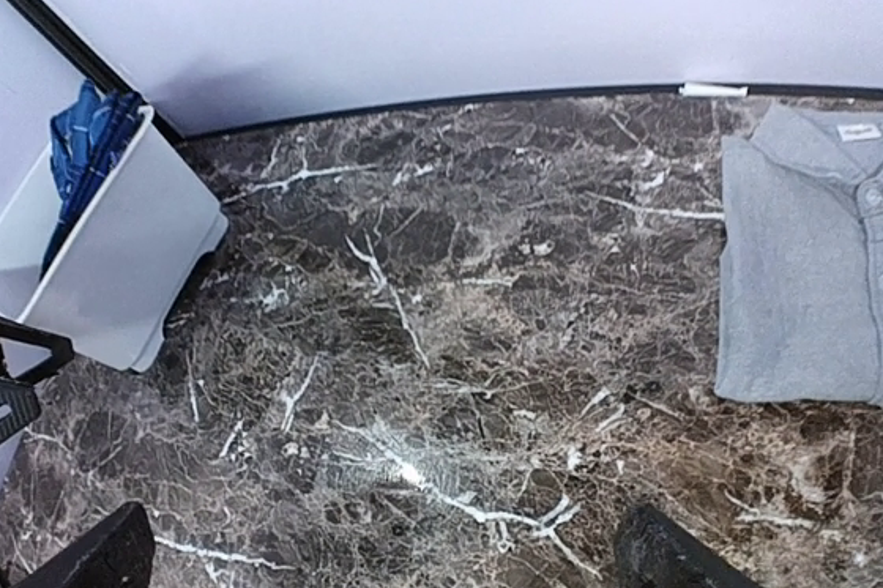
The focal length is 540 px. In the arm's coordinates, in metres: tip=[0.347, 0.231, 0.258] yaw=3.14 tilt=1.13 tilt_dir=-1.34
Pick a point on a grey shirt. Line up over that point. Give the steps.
Grey shirt: pixel (808, 273)
Going straight down, the gripper lands at: (572, 572)
Gap right in the image ≈ 0.186 m
Gap up in the image ≈ 0.138 m
Image right, in the arm's axes = (cos(yaw), sin(yaw)) = (cos(3.14), sin(3.14)) = (-1.000, 0.002)
Image up, in the arm's axes = (-sin(yaw), cos(yaw)) = (-0.002, -1.000)
Move = gap right · image right + gap up · image up = 0.186 · (-1.000, 0.002) + 0.138 · (-0.002, -1.000) = (-0.186, -0.138) m
New position = tip + move = (0.347, 0.231) + (-0.186, -0.138) = (0.161, 0.093) m
Length of the move = √((-0.186)² + (-0.138)²) = 0.232 m
Lined up to begin with (within 0.02 m)? 0.232 ≥ 0.02, so no
